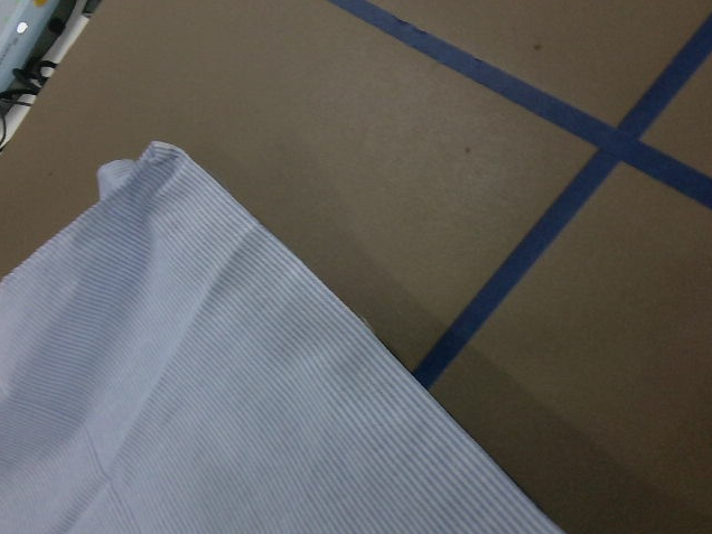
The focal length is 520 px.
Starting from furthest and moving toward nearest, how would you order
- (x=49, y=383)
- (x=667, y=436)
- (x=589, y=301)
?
1. (x=49, y=383)
2. (x=589, y=301)
3. (x=667, y=436)

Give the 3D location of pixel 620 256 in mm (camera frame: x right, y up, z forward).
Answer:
(102, 4, 199)

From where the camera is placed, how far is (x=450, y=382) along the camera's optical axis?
0.217 m

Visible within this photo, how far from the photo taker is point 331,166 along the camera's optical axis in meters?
0.272

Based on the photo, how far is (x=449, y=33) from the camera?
0.846 ft

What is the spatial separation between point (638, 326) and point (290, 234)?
0.549 feet

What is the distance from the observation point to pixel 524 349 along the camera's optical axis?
0.207m

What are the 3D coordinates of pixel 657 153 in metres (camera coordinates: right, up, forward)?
(0.117, 0.044, 0.200)

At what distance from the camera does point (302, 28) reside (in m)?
0.306

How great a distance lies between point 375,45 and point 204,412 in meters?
0.214

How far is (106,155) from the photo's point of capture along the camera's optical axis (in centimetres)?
36.6

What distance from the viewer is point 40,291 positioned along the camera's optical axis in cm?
34.2

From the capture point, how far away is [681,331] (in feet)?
0.603

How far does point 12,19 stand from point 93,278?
52.7cm

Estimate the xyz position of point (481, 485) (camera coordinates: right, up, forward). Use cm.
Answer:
(4.7, -8.2, 19.4)

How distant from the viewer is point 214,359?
272mm

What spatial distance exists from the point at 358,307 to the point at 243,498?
4.12 inches

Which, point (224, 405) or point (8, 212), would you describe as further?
point (8, 212)

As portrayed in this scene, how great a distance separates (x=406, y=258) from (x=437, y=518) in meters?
0.109

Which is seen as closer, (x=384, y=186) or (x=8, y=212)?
(x=384, y=186)

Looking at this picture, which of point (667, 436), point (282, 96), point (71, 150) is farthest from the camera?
point (71, 150)

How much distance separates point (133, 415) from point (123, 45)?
0.273 metres

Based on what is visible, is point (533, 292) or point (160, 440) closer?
point (533, 292)
